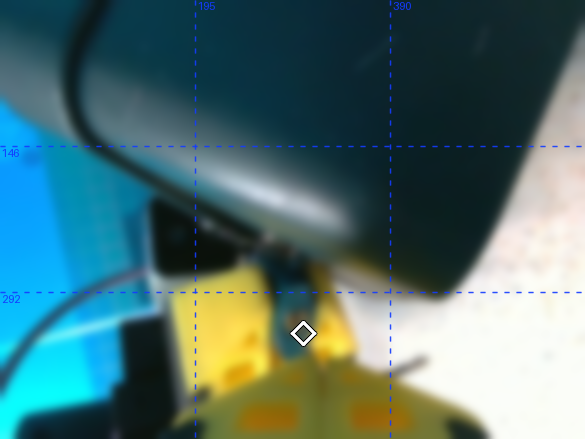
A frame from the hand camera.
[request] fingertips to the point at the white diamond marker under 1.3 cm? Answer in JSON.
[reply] {"result": false}
